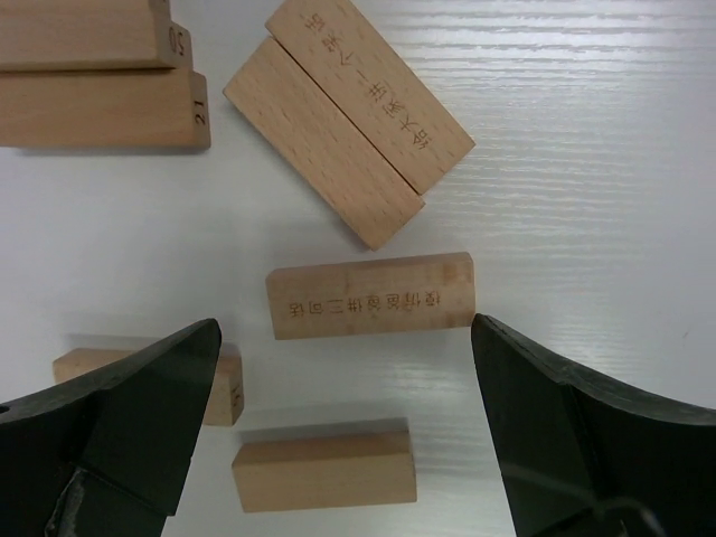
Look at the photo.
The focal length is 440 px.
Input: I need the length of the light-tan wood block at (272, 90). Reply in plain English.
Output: It comes to about 0.075 m.
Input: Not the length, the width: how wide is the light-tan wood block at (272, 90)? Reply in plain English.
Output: Maybe 0.024 m.
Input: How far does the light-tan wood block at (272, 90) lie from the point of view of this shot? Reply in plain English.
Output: 0.146 m, roughly.
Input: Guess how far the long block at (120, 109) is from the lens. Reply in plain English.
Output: Roughly 0.152 m from the viewpoint.
